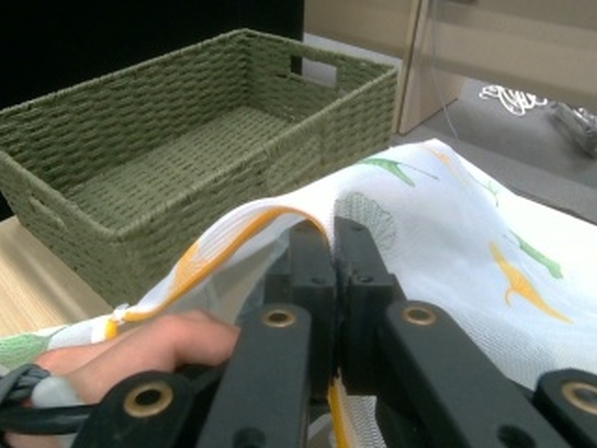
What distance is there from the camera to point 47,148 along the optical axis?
0.43 m

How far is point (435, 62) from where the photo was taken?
158.7cm

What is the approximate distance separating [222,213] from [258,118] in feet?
1.08

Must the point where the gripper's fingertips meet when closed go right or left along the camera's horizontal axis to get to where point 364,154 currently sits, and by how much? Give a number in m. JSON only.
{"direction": "right", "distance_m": 0.073}

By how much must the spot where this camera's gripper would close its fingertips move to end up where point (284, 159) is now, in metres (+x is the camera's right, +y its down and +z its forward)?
(-0.021, -0.074, 0.310)

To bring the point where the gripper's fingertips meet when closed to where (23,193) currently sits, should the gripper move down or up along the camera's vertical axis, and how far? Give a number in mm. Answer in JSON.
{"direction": "up", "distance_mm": 34}

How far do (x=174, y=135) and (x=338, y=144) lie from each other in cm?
25.6

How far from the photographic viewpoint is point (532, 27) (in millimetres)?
1328

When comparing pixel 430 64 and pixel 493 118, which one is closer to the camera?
pixel 430 64

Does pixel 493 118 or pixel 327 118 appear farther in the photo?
pixel 493 118

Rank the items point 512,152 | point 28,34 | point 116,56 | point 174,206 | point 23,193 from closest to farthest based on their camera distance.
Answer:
point 174,206, point 23,193, point 28,34, point 116,56, point 512,152

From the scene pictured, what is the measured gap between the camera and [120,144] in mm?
502

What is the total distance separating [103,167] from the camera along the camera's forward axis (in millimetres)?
495

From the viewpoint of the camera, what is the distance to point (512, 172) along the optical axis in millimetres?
1690

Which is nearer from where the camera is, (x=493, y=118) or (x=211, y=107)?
(x=211, y=107)

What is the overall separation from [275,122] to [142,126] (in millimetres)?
192

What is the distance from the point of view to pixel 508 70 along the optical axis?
144.1cm

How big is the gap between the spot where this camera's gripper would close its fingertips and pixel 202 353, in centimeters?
6.0

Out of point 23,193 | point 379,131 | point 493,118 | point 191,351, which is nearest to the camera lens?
point 191,351

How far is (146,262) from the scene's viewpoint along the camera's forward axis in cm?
28.4

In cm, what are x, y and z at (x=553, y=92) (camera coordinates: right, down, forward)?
(86.8, -44.9, 139.6)

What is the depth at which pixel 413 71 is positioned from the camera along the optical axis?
166.9 centimetres

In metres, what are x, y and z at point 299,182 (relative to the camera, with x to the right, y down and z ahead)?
(0.001, -0.041, 0.402)

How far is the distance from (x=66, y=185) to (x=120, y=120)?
101mm

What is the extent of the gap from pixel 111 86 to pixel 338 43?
153.4cm

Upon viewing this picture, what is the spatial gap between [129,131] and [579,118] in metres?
2.00

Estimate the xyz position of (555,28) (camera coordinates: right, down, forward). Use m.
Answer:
(0.811, -0.617, 1.294)
